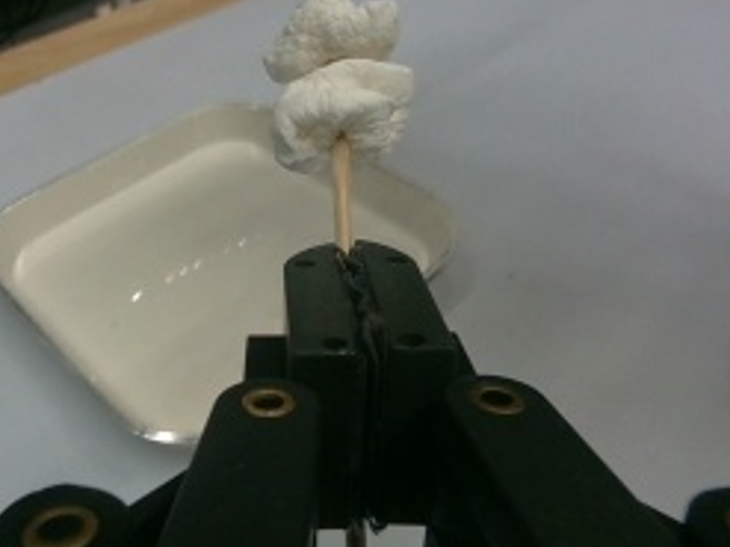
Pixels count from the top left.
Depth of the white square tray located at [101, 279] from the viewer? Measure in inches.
~9.9 in
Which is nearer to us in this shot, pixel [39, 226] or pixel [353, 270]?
pixel [353, 270]
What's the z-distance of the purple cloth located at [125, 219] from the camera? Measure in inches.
not in this picture
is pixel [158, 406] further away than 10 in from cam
no
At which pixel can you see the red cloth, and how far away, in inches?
no red cloth in view
